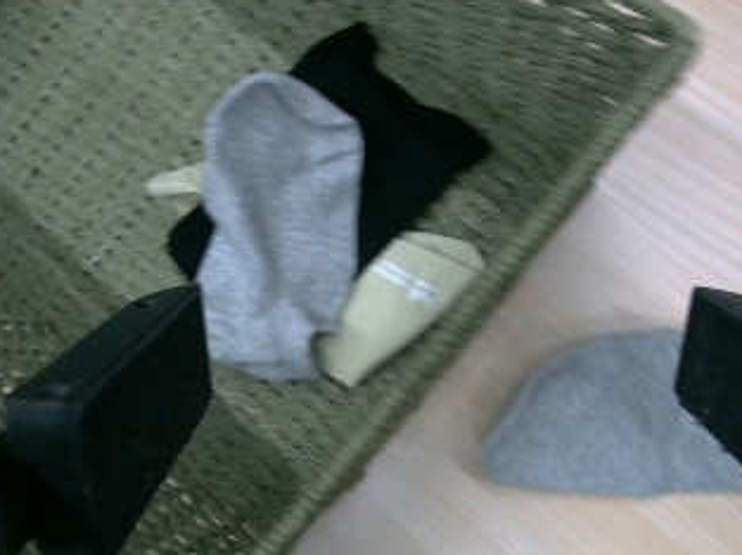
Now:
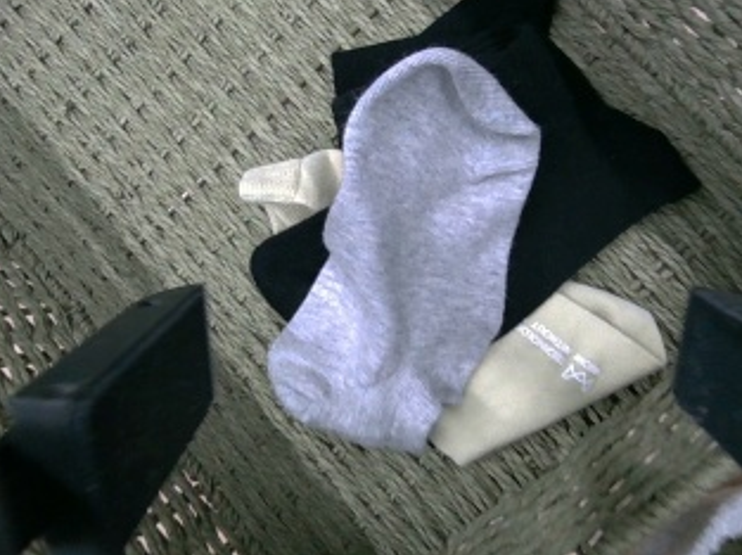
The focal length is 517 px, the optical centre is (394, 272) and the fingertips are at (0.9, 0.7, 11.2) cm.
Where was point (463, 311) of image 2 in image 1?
[323, 255]
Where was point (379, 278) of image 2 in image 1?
[246, 228]
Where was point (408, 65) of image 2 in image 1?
[246, 84]
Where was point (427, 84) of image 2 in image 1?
[264, 97]
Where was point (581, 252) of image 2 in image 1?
[413, 207]
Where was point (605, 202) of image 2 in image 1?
[424, 170]
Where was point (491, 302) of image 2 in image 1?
[345, 248]
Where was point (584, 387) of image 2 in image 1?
[428, 304]
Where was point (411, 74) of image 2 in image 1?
[249, 90]
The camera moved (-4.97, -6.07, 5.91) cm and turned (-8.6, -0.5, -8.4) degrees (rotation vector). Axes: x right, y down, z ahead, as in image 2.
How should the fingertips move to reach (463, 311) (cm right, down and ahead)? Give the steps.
Same point in image 1: (323, 255)
Lens distortion: small
Corrected for the turn = (323, 255) rotated by (8.6, 0.5, 8.4) degrees = (335, 167)
Parallax in y = 167 - 311 = -144 px
Pixels from centre = 167 - 272 = -105 px
Depth = (focal length * move down - pixels from centre * move ahead) / parallax = (517 * (-6.07) - (-105) * 5.91) / (-144) = (-3138.19 - (-620.55)) / (-144) = -2517.64 / (-144) = 17.5 cm
Right of the camera = (x - centre x) * depth / focal length = (463 - 394) * 17.5 / 517 = 2.3 cm
Down from the camera = (y - centre y) * depth / focal length = (311 - 272) * 17.5 / 517 = 1.3 cm
Offset = (right, down, depth) - fingertips = (2.3, 1.3, 17.5) - (0.9, 0.7, 11.2) = (1.4, 0.6, 6.3) cm
Between the fingers? no
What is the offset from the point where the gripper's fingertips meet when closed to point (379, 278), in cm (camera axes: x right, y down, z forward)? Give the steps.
Same point in image 1: (246, 228)
Lens distortion: small
Corrected for the turn = (246, 228) rotated by (8.6, 0.5, 8.4) degrees = (261, 127)
Parallax in y = 127 - 278 = -151 px
Pixels from centre = 127 - 272 = -145 px
Depth = (focal length * move down - pixels from centre * move ahead) / parallax = (517 * (-6.07) - (-145) * 5.91) / (-151) = (-3138.19 - (-856.95)) / (-151) = -2281.24 / (-151) = 15.1 cm
Right of the camera = (x - centre x) * depth / focal length = (379 - 394) * 15.1 / 517 = -0.4 cm
Down from the camera = (y - centre y) * depth / focal length = (278 - 272) * 15.1 / 517 = 0.2 cm
Offset = (right, down, depth) - fingertips = (-0.4, 0.2, 15.1) - (0.9, 0.7, 11.2) = (-1.3, -0.5, 3.9) cm
Between the fingers? no
